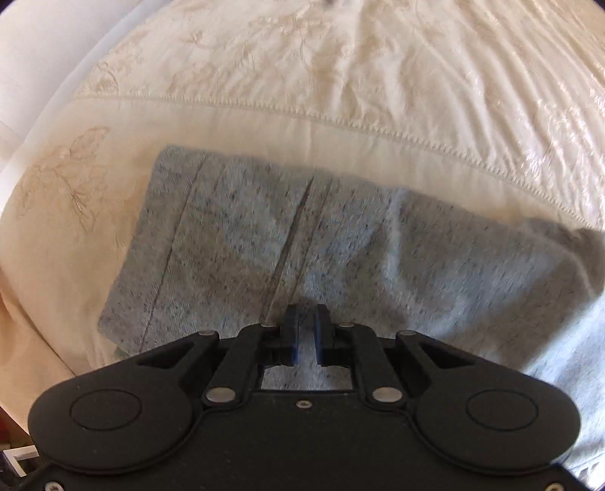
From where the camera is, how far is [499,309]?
0.459ft

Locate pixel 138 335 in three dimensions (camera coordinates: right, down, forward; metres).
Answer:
(-0.099, 0.051, 0.138)

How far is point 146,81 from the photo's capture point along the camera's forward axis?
0.243 metres

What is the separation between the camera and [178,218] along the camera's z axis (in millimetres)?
154

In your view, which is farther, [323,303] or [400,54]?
[400,54]

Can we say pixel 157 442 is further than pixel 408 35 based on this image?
No

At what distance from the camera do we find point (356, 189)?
0.150 m

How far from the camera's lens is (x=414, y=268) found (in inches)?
5.81

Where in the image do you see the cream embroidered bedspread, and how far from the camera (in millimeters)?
[340,76], 218 millimeters

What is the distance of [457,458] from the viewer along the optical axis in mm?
37

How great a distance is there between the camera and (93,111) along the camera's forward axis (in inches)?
9.50

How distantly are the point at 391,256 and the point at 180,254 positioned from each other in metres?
0.121

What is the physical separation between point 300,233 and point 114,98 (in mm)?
301

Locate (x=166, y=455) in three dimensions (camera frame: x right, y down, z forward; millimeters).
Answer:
(-28, 41, 39)

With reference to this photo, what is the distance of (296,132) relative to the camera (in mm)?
208

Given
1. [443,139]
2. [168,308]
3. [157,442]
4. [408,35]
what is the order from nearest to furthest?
[157,442] → [168,308] → [443,139] → [408,35]

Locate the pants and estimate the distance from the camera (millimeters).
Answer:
(340, 246), 149 millimeters

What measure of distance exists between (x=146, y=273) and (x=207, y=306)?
48mm

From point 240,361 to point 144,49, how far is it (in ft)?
1.345
